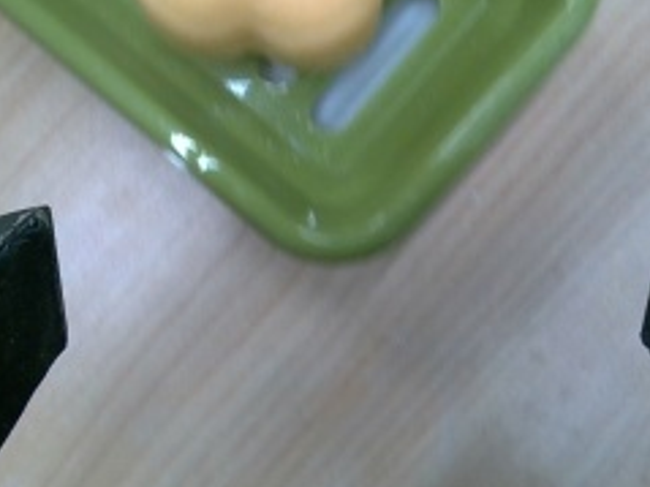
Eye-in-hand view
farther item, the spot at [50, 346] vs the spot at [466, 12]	The spot at [466, 12].
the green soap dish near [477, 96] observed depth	122mm.
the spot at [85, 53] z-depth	123mm.
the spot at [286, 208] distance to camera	128mm.
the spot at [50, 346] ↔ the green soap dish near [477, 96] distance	92mm.
